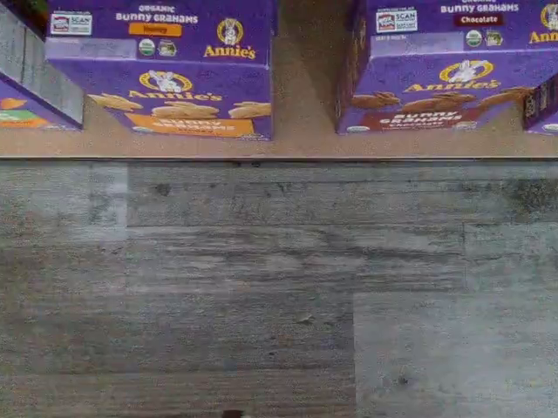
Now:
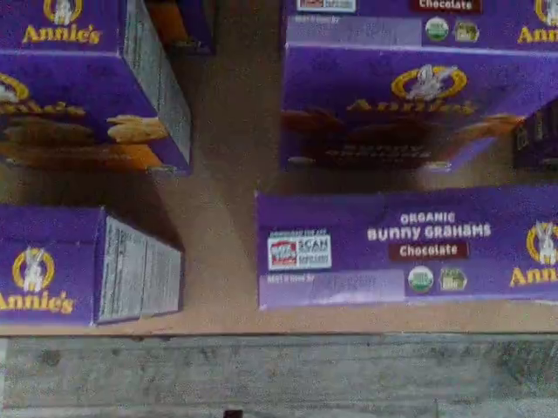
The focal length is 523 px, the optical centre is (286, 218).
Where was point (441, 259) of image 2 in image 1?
[490, 25]
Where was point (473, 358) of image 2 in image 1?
[494, 192]
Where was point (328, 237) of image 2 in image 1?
[417, 11]
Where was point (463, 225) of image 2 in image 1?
[504, 5]
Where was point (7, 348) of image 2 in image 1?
[127, 182]
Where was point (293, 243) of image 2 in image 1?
[394, 16]
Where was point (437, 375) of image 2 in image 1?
[464, 205]
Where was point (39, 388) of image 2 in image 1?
[154, 212]
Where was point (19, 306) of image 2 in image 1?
[223, 55]
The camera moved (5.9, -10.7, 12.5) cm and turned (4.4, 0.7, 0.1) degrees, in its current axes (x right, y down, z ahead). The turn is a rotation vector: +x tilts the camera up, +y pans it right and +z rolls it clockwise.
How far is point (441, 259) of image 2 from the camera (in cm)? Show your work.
Same point in image 1: (490, 25)
Lens distortion: small
Corrected for the turn = (490, 25) rotated by (-4.4, -0.7, -0.1) degrees = (477, 70)
Disparity in y = 70 - 259 = -189 px
Pixels from centre = 70 - 218 = -148 px
Depth = (focal length * move down - pixels from centre * move ahead) / disparity = (523 * (-10.7) - (-148) * 12.5) / (-189) = (-5596.1 - (-1850)) / (-189) = -3746.1 / (-189) = 19.8 cm
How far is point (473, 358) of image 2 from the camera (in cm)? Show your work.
Same point in image 1: (494, 192)
Lens distortion: small
Corrected for the turn = (494, 192) rotated by (-4.4, -0.7, -0.1) degrees = (486, 232)
Disparity in y = 232 - 358 = -126 px
Pixels from centre = 232 - 218 = 14 px
Depth = (focal length * move down - pixels from centre * move ahead) / disparity = (523 * (-10.7) - 14 * 12.5) / (-126) = (-5596.1 - 175) / (-126) = -5771.1 / (-126) = 45.8 cm
